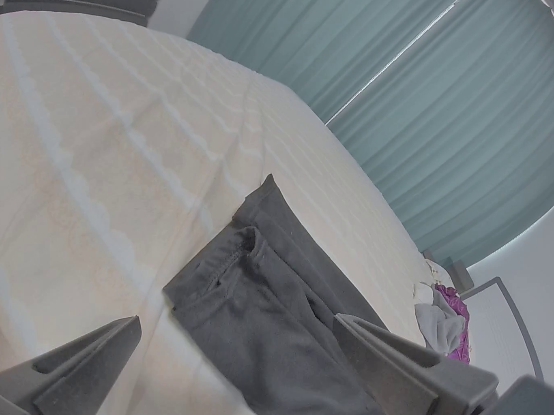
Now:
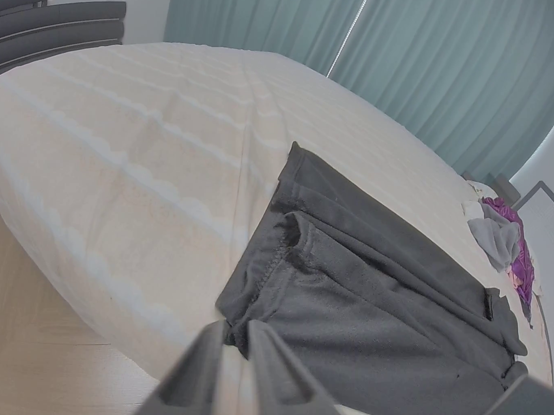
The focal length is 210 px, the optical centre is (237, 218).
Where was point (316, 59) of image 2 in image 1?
[323, 104]
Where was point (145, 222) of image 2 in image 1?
[59, 248]
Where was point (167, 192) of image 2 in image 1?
[96, 217]
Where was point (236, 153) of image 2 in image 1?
[193, 188]
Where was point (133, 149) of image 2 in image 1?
[81, 152]
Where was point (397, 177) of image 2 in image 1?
[358, 249]
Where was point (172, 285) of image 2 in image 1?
[67, 330]
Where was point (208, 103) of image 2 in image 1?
[190, 119]
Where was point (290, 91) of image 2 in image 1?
[282, 130]
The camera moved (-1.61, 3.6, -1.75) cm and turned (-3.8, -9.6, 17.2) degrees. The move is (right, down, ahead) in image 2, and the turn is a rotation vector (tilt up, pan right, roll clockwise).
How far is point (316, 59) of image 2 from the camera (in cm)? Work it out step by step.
In image 1: (323, 104)
Lens distortion: too large to triangulate
Depth by eye ≈ 129.4 cm
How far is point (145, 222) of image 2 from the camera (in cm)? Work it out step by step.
In image 1: (59, 248)
Lens distortion: too large to triangulate
Depth by eye ≈ 13.8 cm
